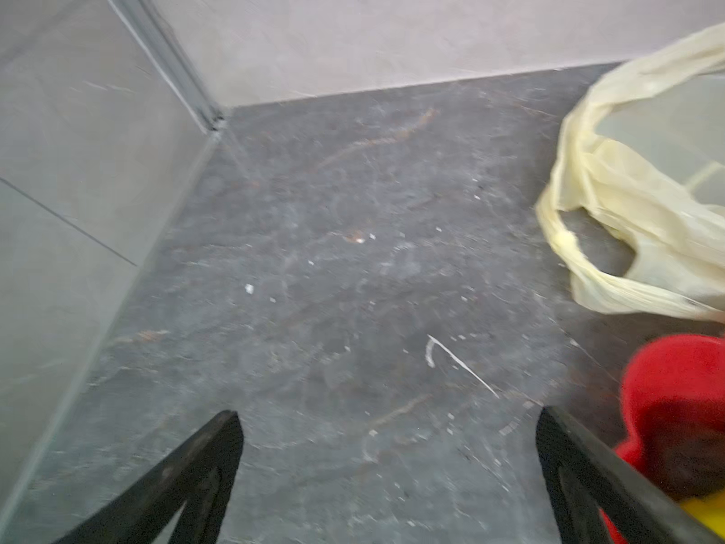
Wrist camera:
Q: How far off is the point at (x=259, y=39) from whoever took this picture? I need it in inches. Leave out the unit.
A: 18.5
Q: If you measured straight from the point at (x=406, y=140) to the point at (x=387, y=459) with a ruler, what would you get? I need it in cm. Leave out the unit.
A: 35.4
